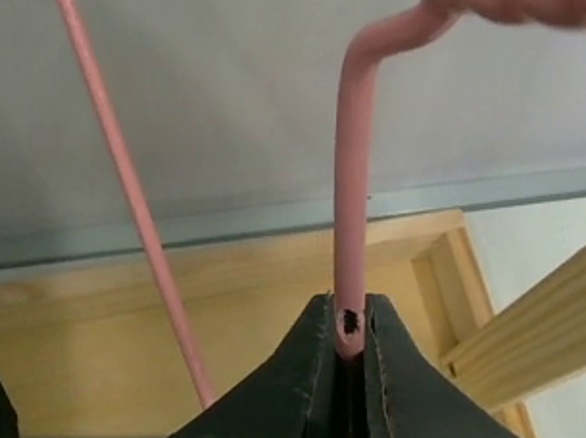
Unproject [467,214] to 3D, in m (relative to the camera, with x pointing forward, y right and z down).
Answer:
(0.584, 0.138, -0.004)

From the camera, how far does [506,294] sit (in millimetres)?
557

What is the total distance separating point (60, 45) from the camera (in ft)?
1.267

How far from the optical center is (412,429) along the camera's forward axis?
0.083 metres

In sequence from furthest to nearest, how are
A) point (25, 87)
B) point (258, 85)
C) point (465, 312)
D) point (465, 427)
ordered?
point (465, 312) > point (258, 85) > point (25, 87) > point (465, 427)

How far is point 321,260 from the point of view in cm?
51.4

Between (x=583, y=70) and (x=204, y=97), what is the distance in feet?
0.833

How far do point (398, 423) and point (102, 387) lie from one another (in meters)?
0.442

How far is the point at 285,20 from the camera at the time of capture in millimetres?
400

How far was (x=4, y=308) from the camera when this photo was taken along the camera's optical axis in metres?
0.478

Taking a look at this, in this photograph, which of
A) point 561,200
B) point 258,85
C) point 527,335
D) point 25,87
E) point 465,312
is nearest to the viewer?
point 527,335

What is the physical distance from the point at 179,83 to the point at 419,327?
9.44 inches

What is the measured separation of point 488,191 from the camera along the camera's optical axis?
0.599 metres

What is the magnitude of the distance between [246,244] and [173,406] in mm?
115

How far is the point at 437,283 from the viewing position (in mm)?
539

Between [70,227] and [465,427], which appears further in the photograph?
[70,227]

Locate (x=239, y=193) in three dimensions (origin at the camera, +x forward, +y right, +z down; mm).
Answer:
(559, -39, -19)

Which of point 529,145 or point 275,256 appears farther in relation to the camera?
point 529,145

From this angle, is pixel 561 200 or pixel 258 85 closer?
pixel 258 85

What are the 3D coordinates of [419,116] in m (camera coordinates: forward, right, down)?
(0.509, 0.087, -0.070)

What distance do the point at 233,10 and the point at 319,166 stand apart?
7.14 inches

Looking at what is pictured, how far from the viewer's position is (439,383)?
0.323 feet

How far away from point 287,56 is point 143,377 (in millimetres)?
230
